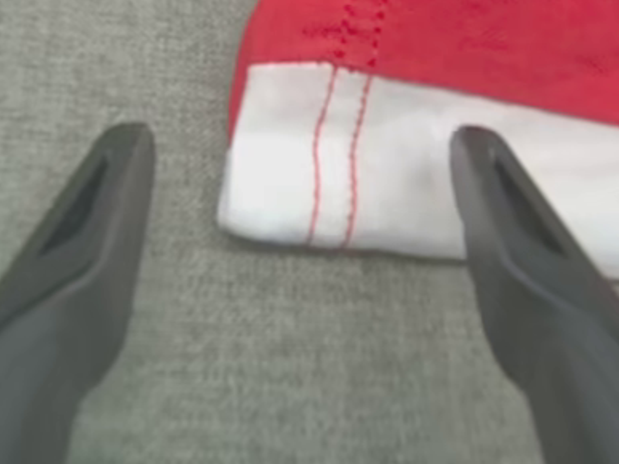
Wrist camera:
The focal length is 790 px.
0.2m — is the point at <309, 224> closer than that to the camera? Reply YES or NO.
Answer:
YES.
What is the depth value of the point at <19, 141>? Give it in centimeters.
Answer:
About 11.4cm.
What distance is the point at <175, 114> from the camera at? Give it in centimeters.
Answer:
About 12.1cm.
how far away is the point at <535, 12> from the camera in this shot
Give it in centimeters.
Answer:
About 12.3cm.
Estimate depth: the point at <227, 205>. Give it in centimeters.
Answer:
About 11.2cm.
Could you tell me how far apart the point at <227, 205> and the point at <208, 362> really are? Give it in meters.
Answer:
About 0.021m.
